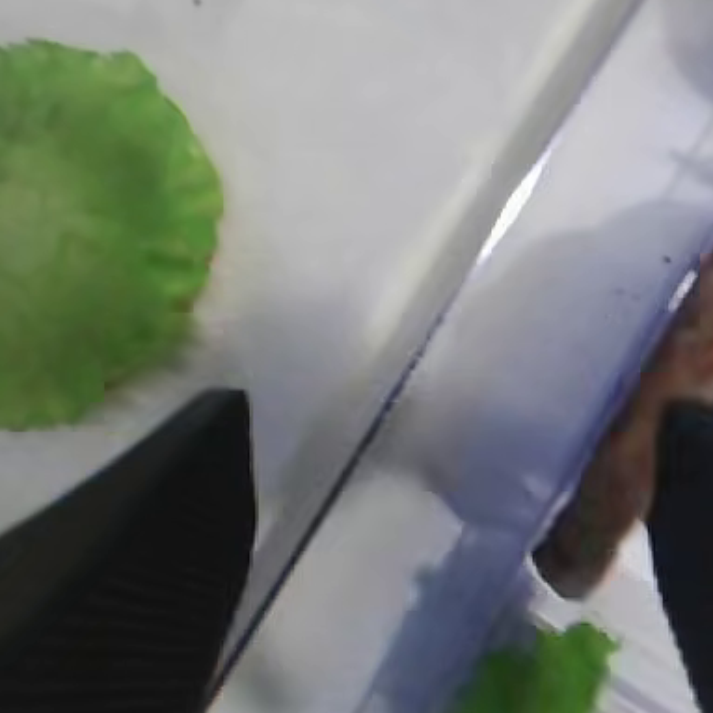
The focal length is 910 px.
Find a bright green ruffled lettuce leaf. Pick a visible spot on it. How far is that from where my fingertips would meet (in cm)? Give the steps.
Where the fingertips would meet: pixel (463, 441), depth ~ 12.2 cm
Bright green ruffled lettuce leaf: pixel (45, 190), depth ~ 27.1 cm
Ahead = object depth - fingertip depth = 27.1 - 12.2 = 14.9 cm
Right of the fingertips ~ -12.4 cm
Down from the fingertips ~ -4.4 cm
Distance = sqrt(ahead**2 + right**2 + down**2) = sqrt(14.9**2 + (-12.4)**2 + (-4.4)**2) = 19.9 cm
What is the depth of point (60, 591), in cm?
7.1
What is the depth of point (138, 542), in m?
0.083
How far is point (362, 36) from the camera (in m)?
0.285
